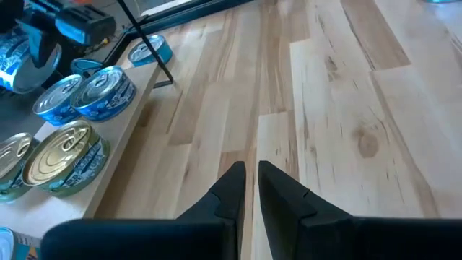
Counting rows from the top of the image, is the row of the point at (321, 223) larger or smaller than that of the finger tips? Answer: larger
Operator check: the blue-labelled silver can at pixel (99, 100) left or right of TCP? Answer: left
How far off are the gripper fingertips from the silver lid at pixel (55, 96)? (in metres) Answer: roughly 0.389 metres
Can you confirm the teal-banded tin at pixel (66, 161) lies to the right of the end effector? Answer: no
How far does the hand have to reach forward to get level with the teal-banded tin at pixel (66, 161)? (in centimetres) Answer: roughly 12.0 centimetres
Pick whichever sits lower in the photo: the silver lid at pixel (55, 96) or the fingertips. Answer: the fingertips
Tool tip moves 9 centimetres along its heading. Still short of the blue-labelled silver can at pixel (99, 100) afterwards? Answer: yes
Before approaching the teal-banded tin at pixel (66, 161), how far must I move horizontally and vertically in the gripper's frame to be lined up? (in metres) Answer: left: 0.184 metres, down: 0.056 metres
